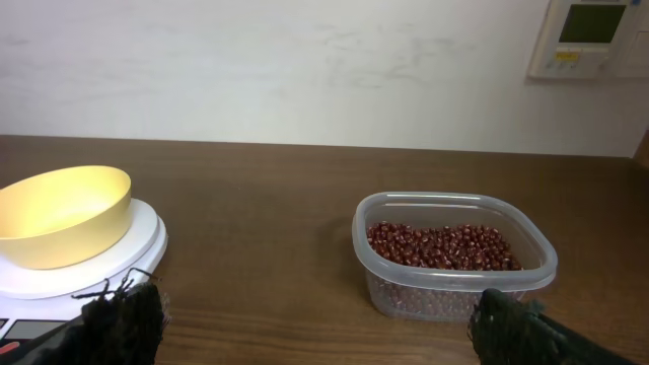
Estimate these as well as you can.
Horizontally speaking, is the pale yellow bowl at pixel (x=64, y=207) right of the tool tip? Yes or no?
no
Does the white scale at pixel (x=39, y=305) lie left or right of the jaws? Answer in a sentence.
With respect to the fingers, the white scale at pixel (x=39, y=305) is located on the left.
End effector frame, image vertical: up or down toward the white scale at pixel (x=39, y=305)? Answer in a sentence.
From the wrist cam's viewpoint, getting the tool on the white scale at pixel (x=39, y=305) means going down.
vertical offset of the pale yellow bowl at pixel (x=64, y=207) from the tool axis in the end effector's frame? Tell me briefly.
You'd move 9.5 cm down.
